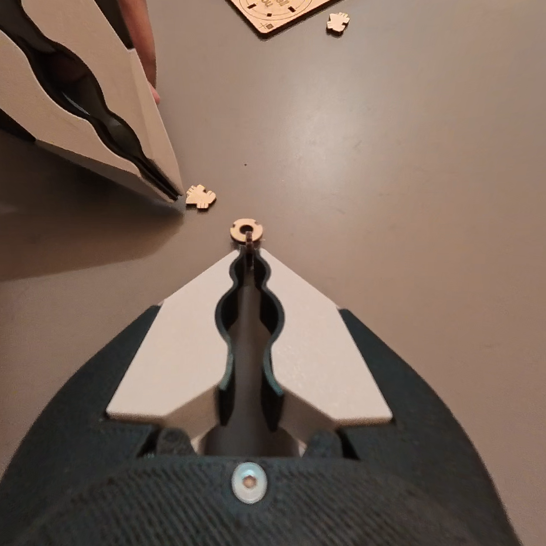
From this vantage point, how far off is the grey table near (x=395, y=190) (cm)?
Its depth is about 17 cm.
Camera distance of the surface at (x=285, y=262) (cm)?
16 cm or so.
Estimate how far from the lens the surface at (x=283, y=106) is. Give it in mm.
The surface at (x=283, y=106) sits about 192 mm away.
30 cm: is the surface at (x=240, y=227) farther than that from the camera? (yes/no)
No.
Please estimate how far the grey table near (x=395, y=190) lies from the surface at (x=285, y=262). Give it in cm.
Approximately 7 cm.
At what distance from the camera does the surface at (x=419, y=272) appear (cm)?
16 cm from the camera.
